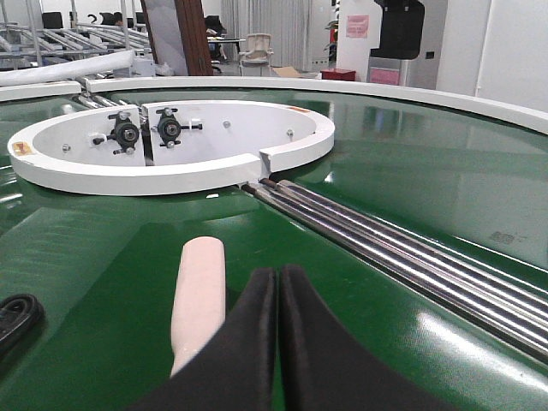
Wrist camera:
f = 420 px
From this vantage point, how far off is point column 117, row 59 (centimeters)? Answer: Approx. 192.8 centimeters
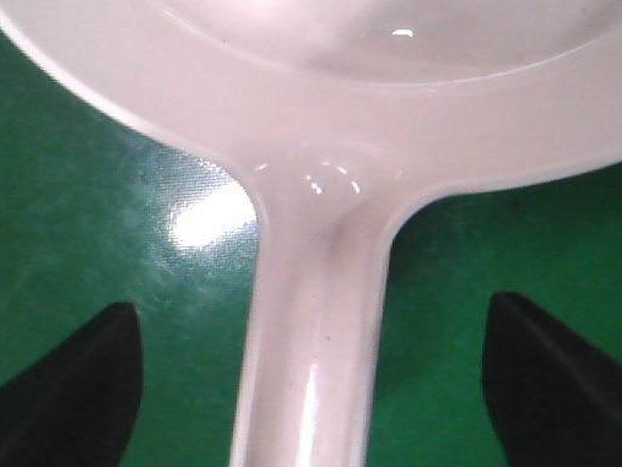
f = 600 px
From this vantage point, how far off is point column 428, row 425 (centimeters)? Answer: Approx. 23.0 centimeters
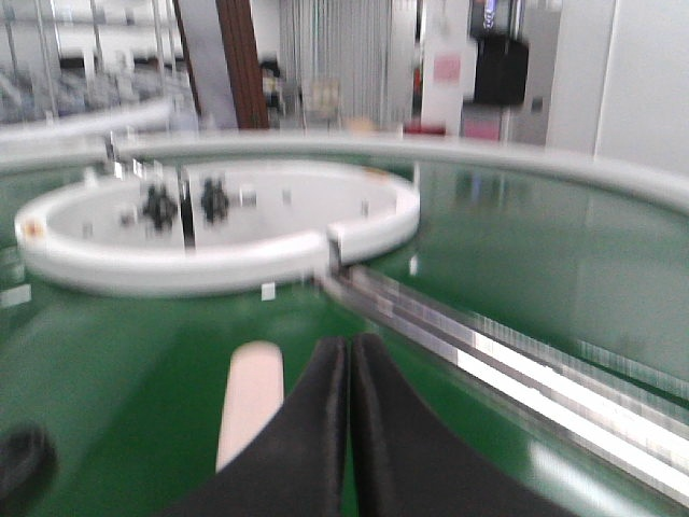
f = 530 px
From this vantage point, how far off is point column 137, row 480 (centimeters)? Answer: Approx. 34.9 centimeters
